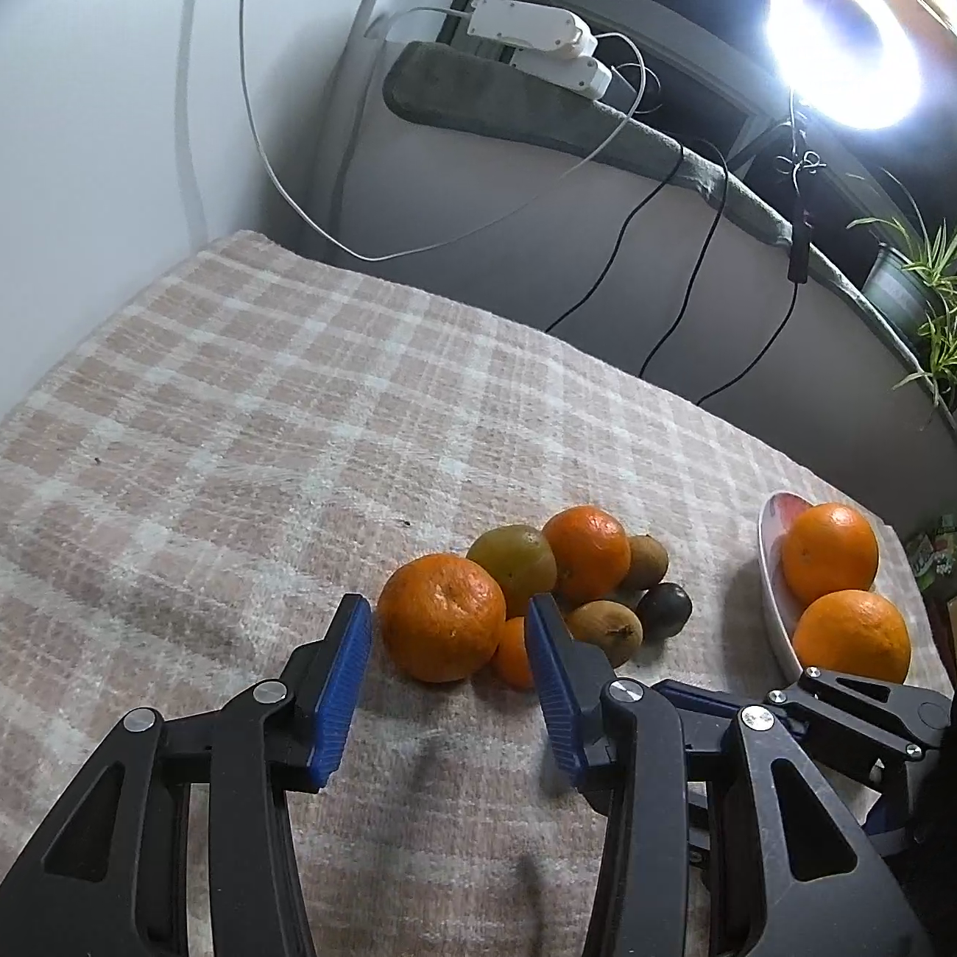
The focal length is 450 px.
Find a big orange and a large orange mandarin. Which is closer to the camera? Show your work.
Big orange: pixel (590, 543), depth: about 16.0 cm
Large orange mandarin: pixel (439, 609), depth: about 12.1 cm
Comparison: 12.1 < 16.0
Closer to the camera: large orange mandarin
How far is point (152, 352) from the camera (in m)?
0.183
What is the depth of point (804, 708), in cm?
9.9
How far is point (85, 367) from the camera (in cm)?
16.3
